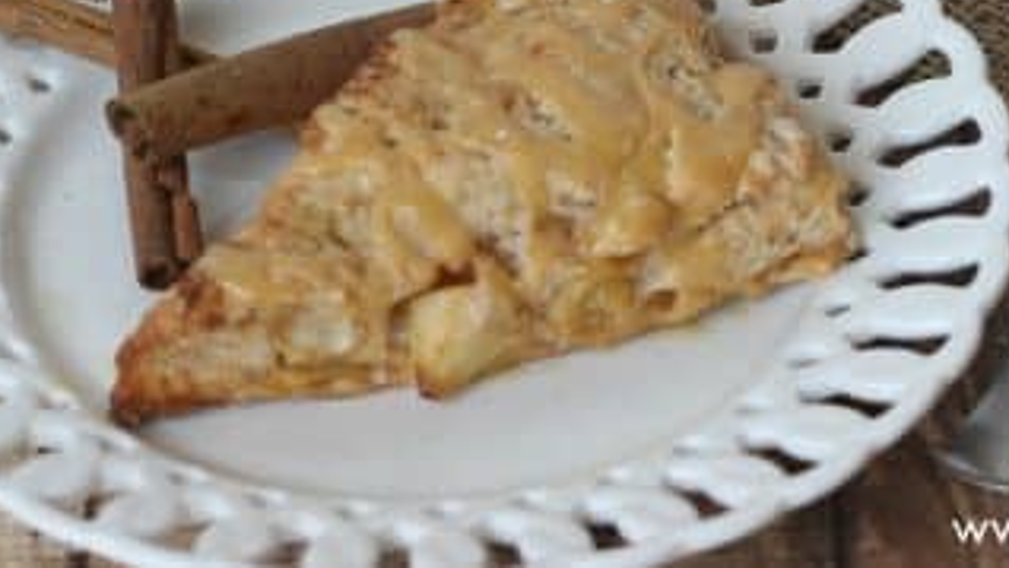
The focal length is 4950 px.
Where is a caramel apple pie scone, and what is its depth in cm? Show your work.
Pixel: (499, 201)
Endpoints: (118, 360), (778, 87)
Size in the image = sqrt((778 - 118)^2 + (360 - 87)^2) = 714 px
True size: about 10.8 cm
Depth = focal length * true size / size in the image = 4950 * 10.8 / 714 = 74.9 cm
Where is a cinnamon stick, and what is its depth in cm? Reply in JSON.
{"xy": [191, 87], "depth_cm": 77.7}
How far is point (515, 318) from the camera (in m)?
0.740
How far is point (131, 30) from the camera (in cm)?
79.6
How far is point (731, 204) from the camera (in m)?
0.750
